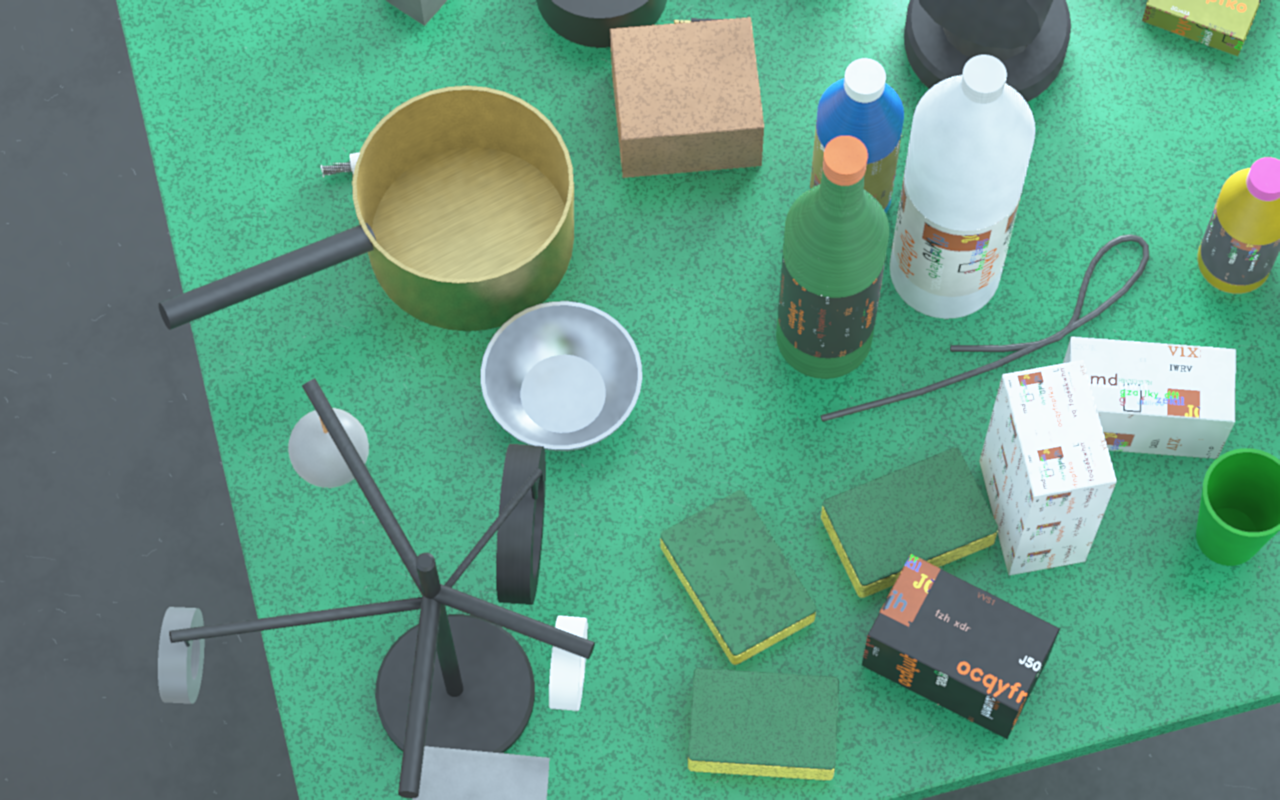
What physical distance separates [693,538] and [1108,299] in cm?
39.0

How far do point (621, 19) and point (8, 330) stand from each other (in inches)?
42.56

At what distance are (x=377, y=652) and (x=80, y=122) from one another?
49.82 inches

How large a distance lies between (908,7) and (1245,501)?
1.609 feet

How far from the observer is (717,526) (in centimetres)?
216.5

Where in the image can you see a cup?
(1239, 506)

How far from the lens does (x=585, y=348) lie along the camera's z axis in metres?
2.244

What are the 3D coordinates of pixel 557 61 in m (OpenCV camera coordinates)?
(-0.068, -0.278, 2.355)

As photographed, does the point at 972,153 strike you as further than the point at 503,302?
No

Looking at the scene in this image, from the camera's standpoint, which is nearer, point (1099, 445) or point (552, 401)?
point (1099, 445)

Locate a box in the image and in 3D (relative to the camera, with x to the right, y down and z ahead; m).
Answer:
(687,97), at (0.038, -0.239, 2.267)

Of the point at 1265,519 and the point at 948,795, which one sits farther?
the point at 948,795

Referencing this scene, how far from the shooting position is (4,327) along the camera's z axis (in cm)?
313.6

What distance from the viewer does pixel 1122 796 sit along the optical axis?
9.574 ft

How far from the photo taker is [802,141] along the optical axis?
2.324 metres

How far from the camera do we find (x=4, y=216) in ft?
10.464

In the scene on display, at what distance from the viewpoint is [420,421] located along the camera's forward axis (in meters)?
2.231

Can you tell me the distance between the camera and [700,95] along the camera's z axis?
226.7cm

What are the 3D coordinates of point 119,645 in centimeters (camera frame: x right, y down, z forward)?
(-54.3, 25.6, 299.2)
